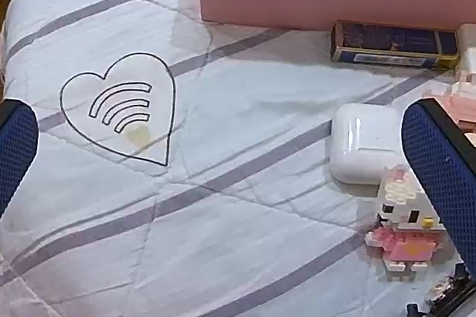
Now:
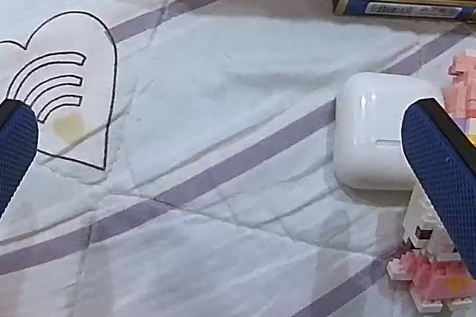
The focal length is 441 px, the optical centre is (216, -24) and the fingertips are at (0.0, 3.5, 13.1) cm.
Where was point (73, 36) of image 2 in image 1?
[140, 71]
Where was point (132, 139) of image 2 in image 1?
[185, 145]
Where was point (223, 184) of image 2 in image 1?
[250, 176]
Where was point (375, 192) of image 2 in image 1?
[356, 185]
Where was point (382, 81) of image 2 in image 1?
[365, 109]
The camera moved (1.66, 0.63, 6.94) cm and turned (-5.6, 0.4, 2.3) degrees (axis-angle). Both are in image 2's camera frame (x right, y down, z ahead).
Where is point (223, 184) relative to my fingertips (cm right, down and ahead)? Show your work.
Match in image 1: (250, 176)
Lens distortion: too large to triangulate
Depth by eye ~ 13.9 cm
Right of the camera ~ 0.2 cm
Down from the camera ~ 7.1 cm
From the fingertips = (right, down, depth) - fingertips = (0.2, 7.1, 13.9) - (0.0, 3.5, 13.1) = (0.2, 3.6, 0.8) cm
Between the fingers? no
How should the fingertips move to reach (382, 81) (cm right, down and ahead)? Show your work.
Match in image 1: (365, 109)
Lens distortion: too large to triangulate
Depth by eye ~ 14.5 cm
Right of the camera ~ 5.9 cm
Down from the camera ~ 3.7 cm
From the fingertips = (right, down, depth) - fingertips = (5.9, 3.7, 14.5) - (0.0, 3.5, 13.1) = (5.9, 0.2, 1.4) cm
Between the fingers? no
